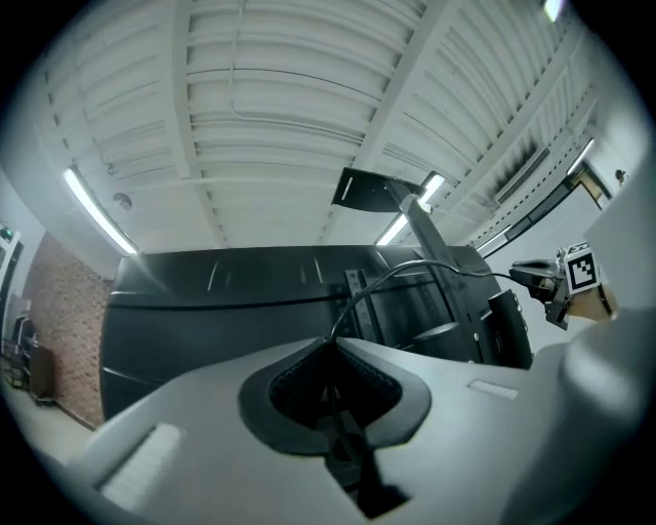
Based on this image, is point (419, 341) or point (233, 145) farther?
point (233, 145)

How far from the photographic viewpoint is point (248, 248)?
0.949 ft

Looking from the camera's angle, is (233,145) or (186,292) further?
(233,145)

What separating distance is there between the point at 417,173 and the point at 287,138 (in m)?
1.47

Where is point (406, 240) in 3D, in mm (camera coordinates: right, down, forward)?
(1588, -455, 2871)

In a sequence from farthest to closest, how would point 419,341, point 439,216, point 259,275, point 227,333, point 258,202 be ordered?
point 439,216 > point 258,202 > point 259,275 > point 227,333 > point 419,341

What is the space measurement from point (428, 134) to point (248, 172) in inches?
69.81

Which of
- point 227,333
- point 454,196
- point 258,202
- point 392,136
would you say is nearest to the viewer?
point 227,333

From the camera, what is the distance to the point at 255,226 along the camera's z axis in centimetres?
182.3

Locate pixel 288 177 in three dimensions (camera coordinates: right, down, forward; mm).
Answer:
(-366, -820, 1354)

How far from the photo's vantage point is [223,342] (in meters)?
0.17

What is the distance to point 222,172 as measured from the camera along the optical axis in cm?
113.0

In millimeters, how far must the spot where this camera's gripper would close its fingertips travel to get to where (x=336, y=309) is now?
130

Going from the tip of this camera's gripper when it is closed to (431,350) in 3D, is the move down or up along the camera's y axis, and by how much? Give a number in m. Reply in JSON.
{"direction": "down", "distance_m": 0.024}

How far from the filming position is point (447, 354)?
0.10 meters

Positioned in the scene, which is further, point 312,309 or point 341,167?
point 341,167

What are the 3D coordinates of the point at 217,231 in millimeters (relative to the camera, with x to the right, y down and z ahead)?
(-1323, -390, 1640)

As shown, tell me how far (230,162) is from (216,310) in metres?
1.45

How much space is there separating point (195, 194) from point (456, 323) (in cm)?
170.1

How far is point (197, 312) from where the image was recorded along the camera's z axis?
186 mm

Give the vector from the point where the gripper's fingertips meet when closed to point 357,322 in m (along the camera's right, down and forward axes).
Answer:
(0.035, 0.030, 0.098)

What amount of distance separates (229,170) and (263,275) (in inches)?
56.91

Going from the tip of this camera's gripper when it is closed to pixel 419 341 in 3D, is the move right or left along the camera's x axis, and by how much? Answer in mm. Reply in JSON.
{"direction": "right", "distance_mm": 78}

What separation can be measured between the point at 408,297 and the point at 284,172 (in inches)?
58.15

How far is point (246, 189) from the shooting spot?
53.25 inches

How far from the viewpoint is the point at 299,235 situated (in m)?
2.16

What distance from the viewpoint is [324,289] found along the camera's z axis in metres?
0.26
